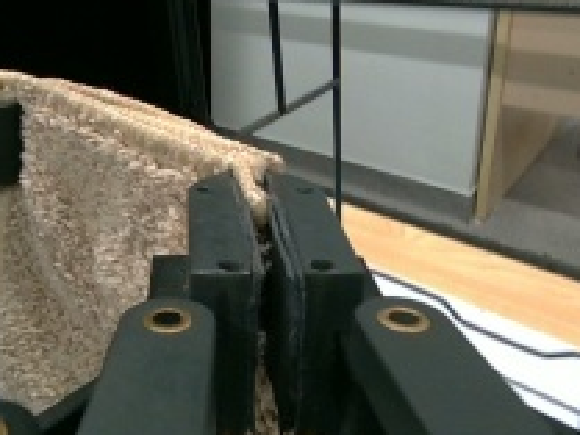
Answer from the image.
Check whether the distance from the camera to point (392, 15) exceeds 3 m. no
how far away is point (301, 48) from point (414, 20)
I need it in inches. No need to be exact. 14 in
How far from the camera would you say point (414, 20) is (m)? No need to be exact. 1.47 m
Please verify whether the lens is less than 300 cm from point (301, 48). yes
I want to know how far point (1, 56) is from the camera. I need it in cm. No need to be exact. 132 cm
